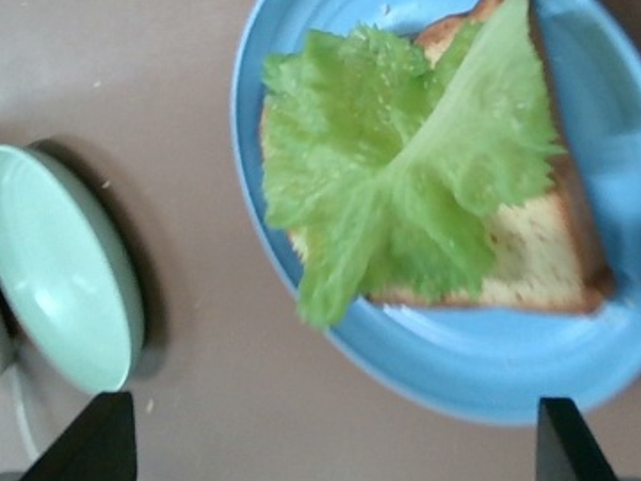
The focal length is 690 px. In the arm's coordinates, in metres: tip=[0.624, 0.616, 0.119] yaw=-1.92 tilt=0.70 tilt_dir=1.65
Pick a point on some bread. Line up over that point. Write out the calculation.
Bread: pixel (551, 267)
Where the gripper would land: (531, 247)
Gap right in the image: about 0.007 m
Gap up in the image: about -0.006 m
Image right, in the arm's axes = (cos(yaw), sin(yaw)) = (cos(-1.92), sin(-1.92)) = (-0.342, -0.940)
Image up, in the arm's axes = (-sin(yaw), cos(yaw)) = (0.940, -0.342)
Move = gap right * image right + gap up * image up = 0.007 * (-0.342, -0.940) + (-0.006) * (0.940, -0.342) = (-0.008, -0.005) m
New position = tip + move = (0.624, 0.616) + (-0.008, -0.005) = (0.616, 0.611) m
Length of the move = sqrt((-0.008)^2 + (-0.005)^2) = 0.009 m
Lined up already (within 0.02 m)? 0.009 < 0.02, so yes
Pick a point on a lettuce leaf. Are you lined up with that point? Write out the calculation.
Lettuce leaf: pixel (393, 149)
Where the gripper would land: (531, 247)
Gap right in the image: about -0.042 m
Gap up in the image: about 0.035 m
Image right, in the arm's axes = (cos(yaw), sin(yaw)) = (cos(-1.92), sin(-1.92)) = (-0.342, -0.940)
Image up, in the arm's axes = (-sin(yaw), cos(yaw)) = (0.940, -0.342)
Move = gap right * image right + gap up * image up = -0.042 * (-0.342, -0.940) + 0.035 * (0.940, -0.342) = (0.047, 0.028) m
New position = tip + move = (0.624, 0.616) + (0.047, 0.028) = (0.671, 0.644) m
Length of the move = sqrt(0.047^2 + 0.028^2) = 0.055 m
Lined up (within 0.02 m)? 0.055 >= 0.02, so no
